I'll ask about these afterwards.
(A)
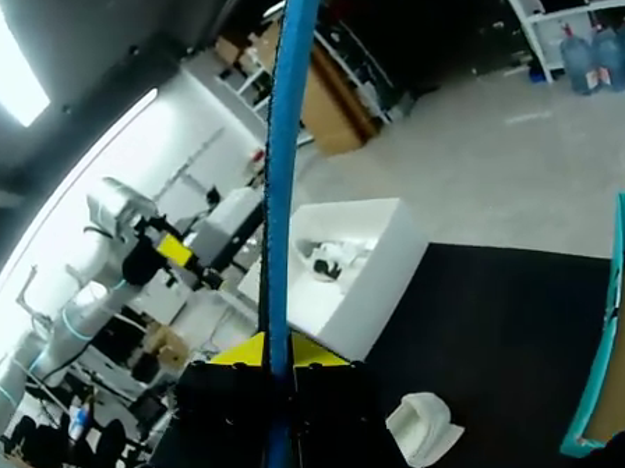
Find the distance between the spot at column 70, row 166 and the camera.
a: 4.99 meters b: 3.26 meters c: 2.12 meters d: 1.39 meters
b
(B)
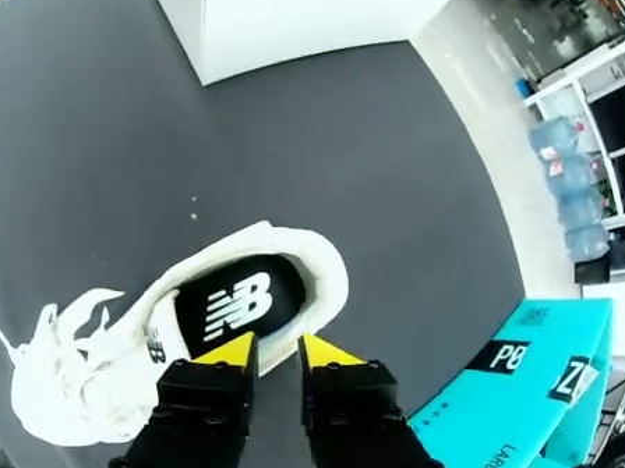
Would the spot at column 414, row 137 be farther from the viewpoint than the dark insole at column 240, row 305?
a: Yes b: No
a
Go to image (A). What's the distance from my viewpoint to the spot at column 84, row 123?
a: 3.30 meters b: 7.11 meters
a
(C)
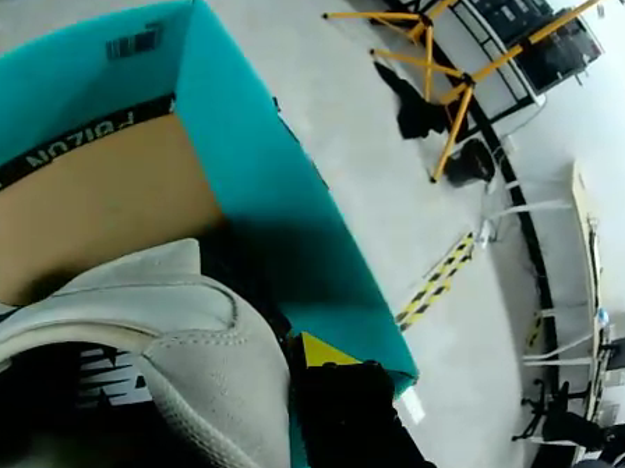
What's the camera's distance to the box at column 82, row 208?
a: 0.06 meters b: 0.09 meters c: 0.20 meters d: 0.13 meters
c
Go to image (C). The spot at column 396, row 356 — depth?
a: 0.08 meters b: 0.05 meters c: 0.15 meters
c
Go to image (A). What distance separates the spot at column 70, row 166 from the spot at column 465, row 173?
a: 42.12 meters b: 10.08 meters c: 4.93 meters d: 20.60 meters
c
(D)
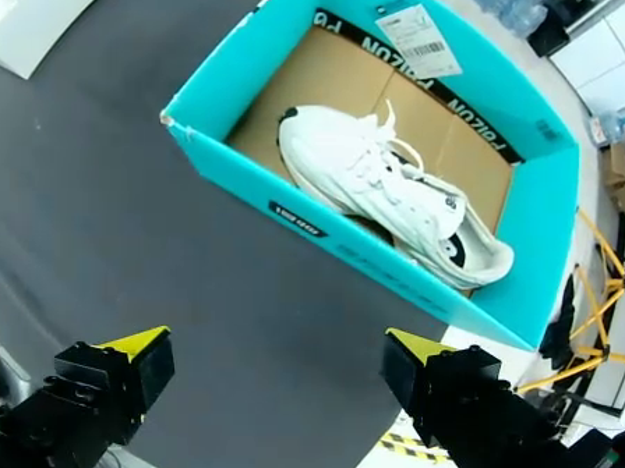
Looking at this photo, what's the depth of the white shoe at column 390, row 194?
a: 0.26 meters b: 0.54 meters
a
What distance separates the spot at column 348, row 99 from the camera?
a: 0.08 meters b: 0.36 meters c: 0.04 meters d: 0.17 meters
b
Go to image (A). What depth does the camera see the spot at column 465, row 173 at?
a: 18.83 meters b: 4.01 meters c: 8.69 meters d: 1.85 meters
d
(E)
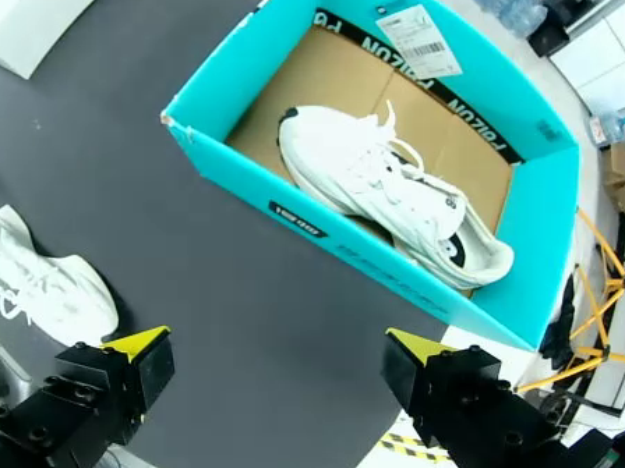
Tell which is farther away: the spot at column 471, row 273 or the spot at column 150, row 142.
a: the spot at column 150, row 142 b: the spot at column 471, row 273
a
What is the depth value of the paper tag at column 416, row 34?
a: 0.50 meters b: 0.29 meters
b
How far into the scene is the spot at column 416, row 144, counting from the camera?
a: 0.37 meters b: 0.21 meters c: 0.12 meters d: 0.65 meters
a
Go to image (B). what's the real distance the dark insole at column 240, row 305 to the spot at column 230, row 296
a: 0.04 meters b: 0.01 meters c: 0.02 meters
b
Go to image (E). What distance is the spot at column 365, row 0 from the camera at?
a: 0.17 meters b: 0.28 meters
b
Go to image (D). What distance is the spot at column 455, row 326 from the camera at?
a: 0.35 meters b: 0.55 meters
a
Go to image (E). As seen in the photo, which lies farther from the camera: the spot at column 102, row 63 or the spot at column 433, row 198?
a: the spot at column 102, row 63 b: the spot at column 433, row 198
a
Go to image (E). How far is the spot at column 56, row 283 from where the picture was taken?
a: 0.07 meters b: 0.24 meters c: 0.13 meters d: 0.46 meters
b
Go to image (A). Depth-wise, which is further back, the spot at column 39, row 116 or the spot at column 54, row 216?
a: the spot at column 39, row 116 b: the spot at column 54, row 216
b
